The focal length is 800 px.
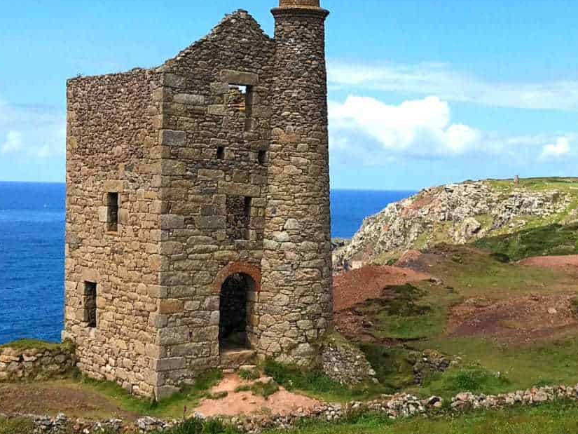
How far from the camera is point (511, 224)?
73.3 m

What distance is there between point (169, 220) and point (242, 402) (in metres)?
5.07

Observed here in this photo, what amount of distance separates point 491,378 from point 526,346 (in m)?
2.74

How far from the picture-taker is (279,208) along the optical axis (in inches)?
889

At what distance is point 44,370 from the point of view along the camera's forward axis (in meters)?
24.3

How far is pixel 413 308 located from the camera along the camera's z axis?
27406 mm

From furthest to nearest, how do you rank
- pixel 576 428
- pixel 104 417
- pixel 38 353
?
pixel 38 353, pixel 104 417, pixel 576 428

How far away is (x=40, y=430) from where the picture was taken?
64.8 ft

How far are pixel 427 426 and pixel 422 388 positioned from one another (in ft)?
12.0

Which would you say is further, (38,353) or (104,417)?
(38,353)

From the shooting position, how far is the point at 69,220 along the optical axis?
2587 cm

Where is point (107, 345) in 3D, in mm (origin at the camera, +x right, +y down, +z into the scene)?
(-5159, 3719, 23574)

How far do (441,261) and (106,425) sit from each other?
63.0ft

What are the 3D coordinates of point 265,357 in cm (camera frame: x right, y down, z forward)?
(-62, 395, 2243)

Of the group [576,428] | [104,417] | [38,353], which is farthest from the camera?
[38,353]

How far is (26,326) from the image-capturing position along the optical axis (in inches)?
2710

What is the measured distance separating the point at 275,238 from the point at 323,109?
12.8 ft

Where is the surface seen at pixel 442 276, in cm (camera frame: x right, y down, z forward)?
(641, 249, 3276)

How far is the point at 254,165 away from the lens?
22649 mm

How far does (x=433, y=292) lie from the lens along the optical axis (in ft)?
95.9

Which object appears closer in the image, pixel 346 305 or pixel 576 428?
pixel 576 428

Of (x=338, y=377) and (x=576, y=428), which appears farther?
(x=338, y=377)

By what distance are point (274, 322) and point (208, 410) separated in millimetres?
3304
